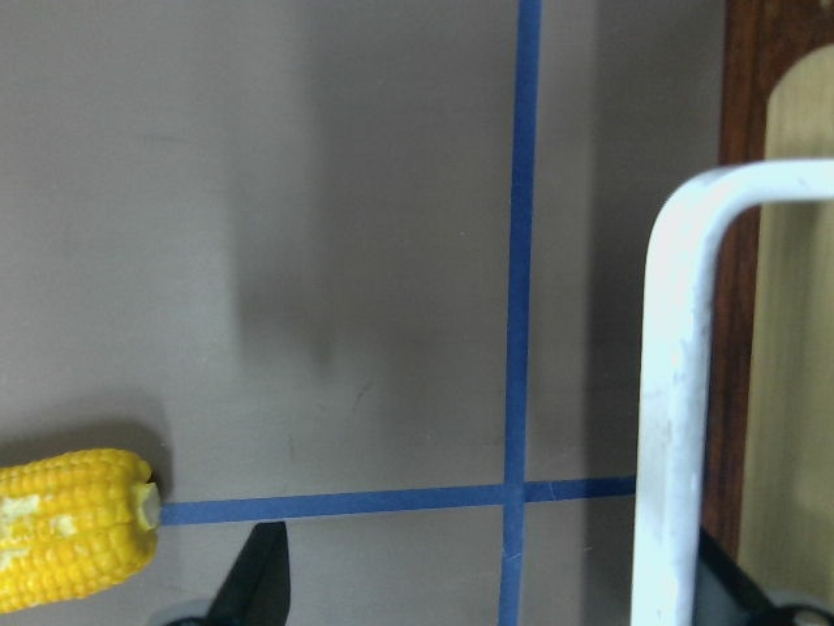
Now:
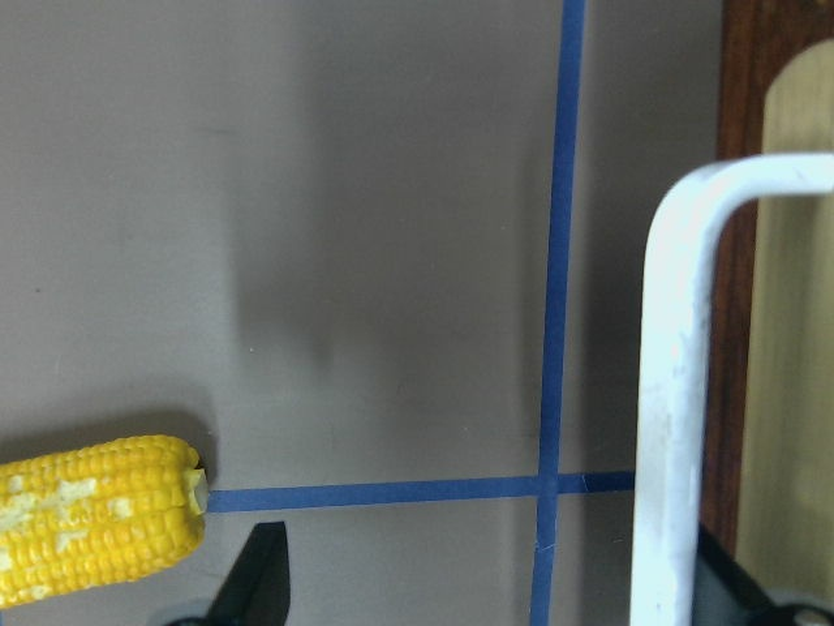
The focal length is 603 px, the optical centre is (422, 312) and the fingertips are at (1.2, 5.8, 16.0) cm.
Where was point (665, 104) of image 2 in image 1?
[629, 105]
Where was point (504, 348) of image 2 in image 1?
[467, 355]
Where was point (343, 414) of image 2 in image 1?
[301, 424]
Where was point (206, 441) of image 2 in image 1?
[160, 453]
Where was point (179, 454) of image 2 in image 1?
[127, 468]
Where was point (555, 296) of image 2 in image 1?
[517, 302]
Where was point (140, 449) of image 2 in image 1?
[85, 464]
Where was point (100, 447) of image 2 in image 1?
[47, 462]
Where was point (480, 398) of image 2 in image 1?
[443, 406]
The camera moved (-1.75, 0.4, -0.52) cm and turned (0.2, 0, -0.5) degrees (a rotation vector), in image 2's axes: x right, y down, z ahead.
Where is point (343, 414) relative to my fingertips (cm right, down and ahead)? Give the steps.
In image 1: (301, 424)
Lens distortion: small
With the camera's turn undone = (301, 424) rotated by (-0.2, 0, 0.5) degrees = (300, 425)
Disparity in x = 300 - 343 = -43 px
Pixels from centre = 300 - 422 = -122 px
Depth = (focal length * move right - pixels from centre * move ahead) / disparity = (603 * (-1.75) - (-122) * (-0.52)) / (-43) = (-1055.25 - 63.44) / (-43) = -1118.69 / (-43) = 26.0 cm
Right of the camera = (x - centre x) * depth / focal length = (343 - 422) * 26.0 / 603 = -3.4 cm
Down from the camera = (y - centre y) * depth / focal length = (414 - 312) * 26.0 / 603 = 4.4 cm
From the fingertips = (right, down, depth) - fingertips = (-3.4, 4.4, 26.0) - (1.2, 5.8, 16.0) = (-4.6, -1.4, 10.0) cm
Between the fingers? no
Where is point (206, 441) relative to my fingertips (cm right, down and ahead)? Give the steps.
In image 1: (160, 453)
Lens distortion: small
With the camera's turn undone = (160, 453) rotated by (-0.2, 0, 0.5) degrees = (159, 453)
Disparity in x = 159 - 206 = -47 px
Pixels from centre = 159 - 422 = -263 px
Depth = (focal length * move right - pixels from centre * move ahead) / disparity = (603 * (-1.75) - (-263) * (-0.52)) / (-47) = (-1055.25 - 136.76) / (-47) = -1192.01 / (-47) = 25.4 cm
Right of the camera = (x - centre x) * depth / focal length = (206 - 422) * 25.4 / 603 = -9.1 cm
Down from the camera = (y - centre y) * depth / focal length = (441 - 312) * 25.4 / 603 = 5.4 cm
From the fingertips = (right, down, depth) - fingertips = (-9.1, 5.4, 25.4) - (1.2, 5.8, 16.0) = (-10.3, -0.4, 9.4) cm
Between the fingers? no
